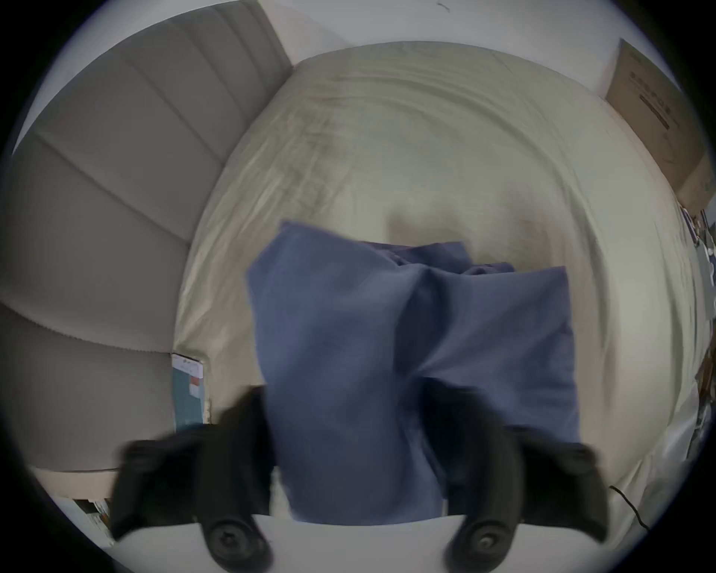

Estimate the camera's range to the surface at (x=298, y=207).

That's 21.3 cm.

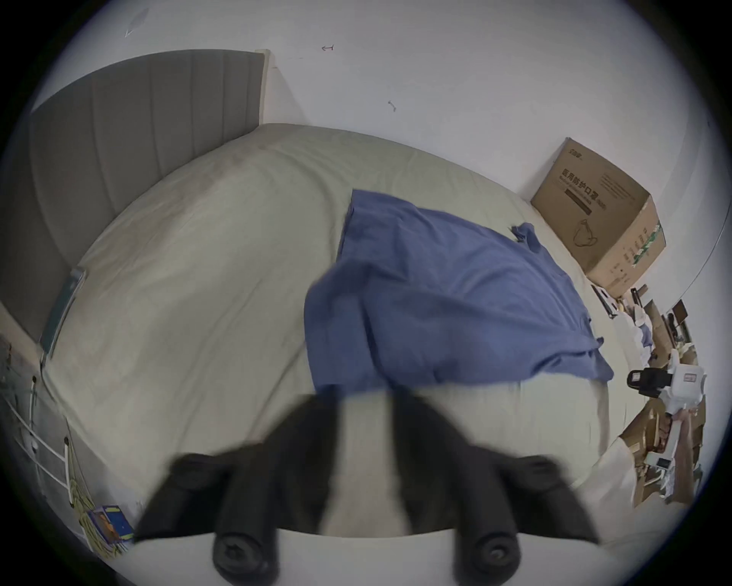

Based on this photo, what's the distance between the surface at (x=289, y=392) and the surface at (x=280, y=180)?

About 39.1 cm apart.

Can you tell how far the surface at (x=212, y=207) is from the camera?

28.9 cm or so.

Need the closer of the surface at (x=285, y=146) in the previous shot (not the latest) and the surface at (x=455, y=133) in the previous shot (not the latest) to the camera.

The surface at (x=455, y=133) in the previous shot (not the latest), by the look of it.

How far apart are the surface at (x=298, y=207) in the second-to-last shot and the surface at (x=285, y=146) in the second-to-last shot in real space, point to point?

roughly 13.1 cm

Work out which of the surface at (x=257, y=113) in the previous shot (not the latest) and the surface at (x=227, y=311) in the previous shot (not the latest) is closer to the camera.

The surface at (x=227, y=311) in the previous shot (not the latest) is nearer the lens.

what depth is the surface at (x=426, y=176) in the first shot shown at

The camera is 19.3 cm from the surface at (x=426, y=176) in the first shot shown.

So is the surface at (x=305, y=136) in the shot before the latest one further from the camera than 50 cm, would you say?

No.

